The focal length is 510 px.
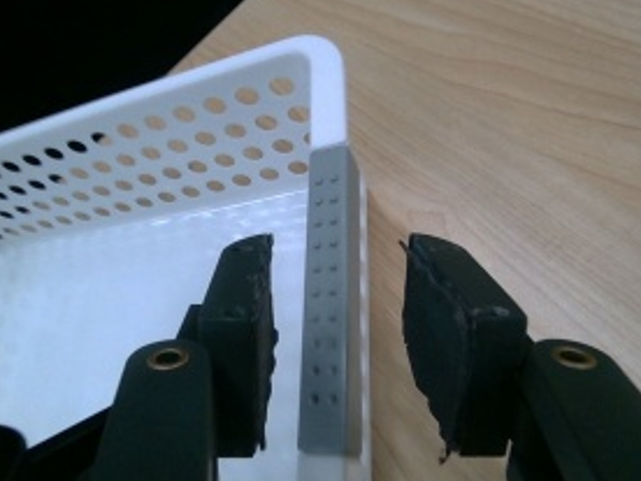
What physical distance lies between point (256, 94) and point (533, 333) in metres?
0.128

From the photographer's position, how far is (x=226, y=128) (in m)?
0.204

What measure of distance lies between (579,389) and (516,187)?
141 millimetres

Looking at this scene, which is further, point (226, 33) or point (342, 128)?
point (226, 33)

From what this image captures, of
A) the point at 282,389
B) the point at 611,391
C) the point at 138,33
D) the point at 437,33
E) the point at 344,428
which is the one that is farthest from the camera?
the point at 138,33

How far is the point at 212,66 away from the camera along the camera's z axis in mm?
182

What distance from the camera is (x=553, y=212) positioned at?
18.4 centimetres

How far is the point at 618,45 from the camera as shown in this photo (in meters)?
0.203

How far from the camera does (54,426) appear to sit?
0.758ft

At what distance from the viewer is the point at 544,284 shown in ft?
0.574

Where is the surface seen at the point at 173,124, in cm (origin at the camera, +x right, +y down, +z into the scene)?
(-6.0, -4.7, 20.2)

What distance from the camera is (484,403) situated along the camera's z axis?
0.077 metres

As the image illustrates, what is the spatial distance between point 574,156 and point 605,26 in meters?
0.062

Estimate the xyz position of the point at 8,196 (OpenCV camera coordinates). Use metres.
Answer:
(-0.161, -0.023, 0.251)

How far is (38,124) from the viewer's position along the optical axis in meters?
0.208

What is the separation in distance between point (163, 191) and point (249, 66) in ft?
0.303

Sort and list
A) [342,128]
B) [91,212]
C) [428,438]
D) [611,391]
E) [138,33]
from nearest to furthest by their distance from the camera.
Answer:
[611,391]
[342,128]
[428,438]
[91,212]
[138,33]

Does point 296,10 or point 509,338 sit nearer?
point 509,338

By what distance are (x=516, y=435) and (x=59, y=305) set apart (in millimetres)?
254

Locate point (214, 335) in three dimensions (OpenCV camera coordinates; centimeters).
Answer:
(-1.6, 1.4, 7.4)

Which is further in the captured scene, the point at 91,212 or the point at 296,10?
the point at 296,10

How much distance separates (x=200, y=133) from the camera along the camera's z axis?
0.206 metres

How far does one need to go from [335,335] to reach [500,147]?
0.124 meters
